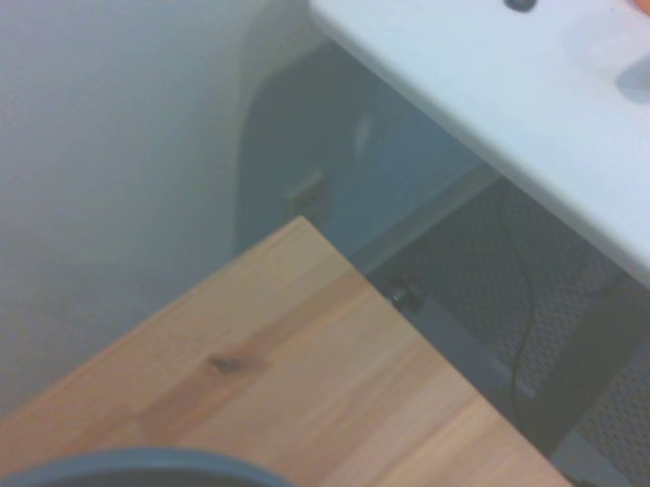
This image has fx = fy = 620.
sensor-to-floor at pixel (531,344) distance (cm): 120.4
